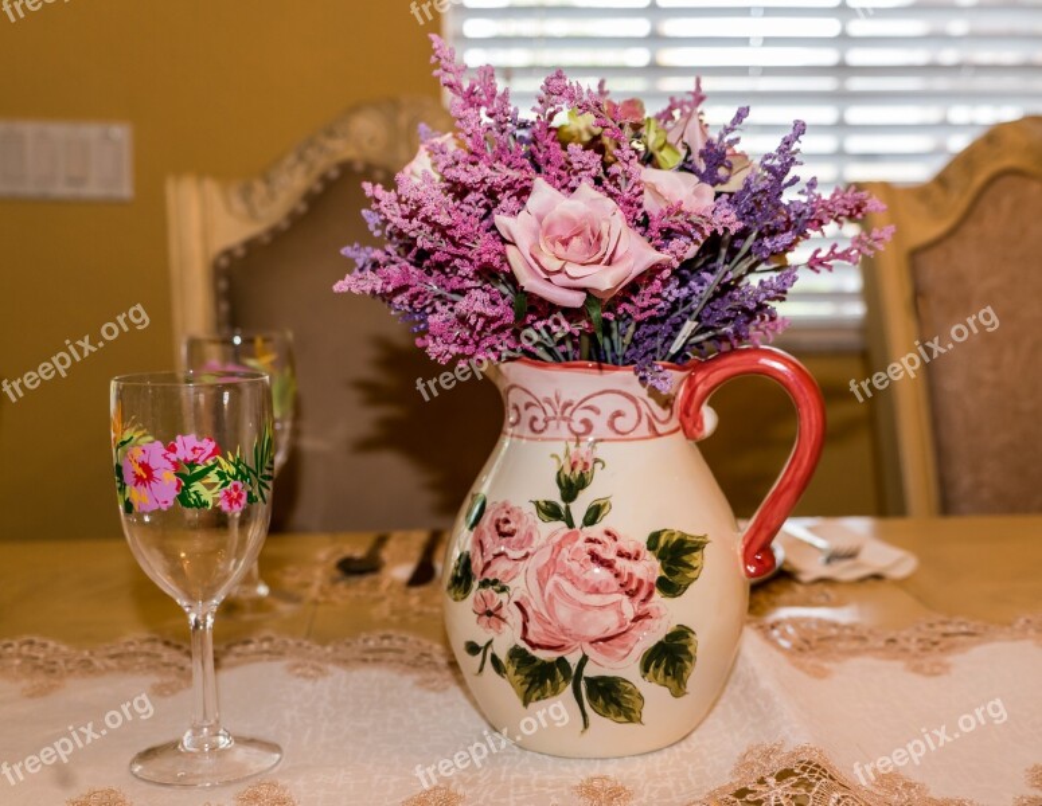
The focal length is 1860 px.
### Check the length of the second wine glass at pixel (284,398).
6.9 inches

### What's the distance to the napkin from the camera position?
48.9 inches

### Tell me the actual length of the glass foot at pixel (206,762).
3.0 inches

### From the camera, how far is the ceramic pitcher?
36.2 inches

### What is the true length of the wine glass at pixel (196,533), not its size in pixels?
7.9 inches

### Could you tell me the width of the wine glass at pixel (196,533)?
2.6 inches

